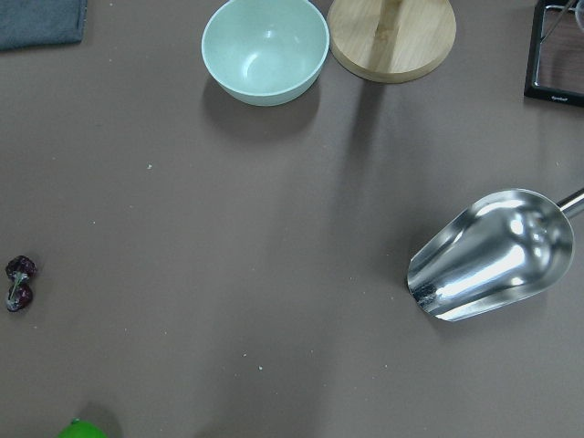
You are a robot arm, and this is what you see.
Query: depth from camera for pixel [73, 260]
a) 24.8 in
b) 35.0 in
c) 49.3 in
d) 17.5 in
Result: d
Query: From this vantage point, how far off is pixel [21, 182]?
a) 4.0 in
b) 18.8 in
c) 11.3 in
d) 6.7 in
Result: b
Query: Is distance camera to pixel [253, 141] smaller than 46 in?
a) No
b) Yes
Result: b
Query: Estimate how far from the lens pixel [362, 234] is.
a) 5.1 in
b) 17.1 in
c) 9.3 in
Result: b
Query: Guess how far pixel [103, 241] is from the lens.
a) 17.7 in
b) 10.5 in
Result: a
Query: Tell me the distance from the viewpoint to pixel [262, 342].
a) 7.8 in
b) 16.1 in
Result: b
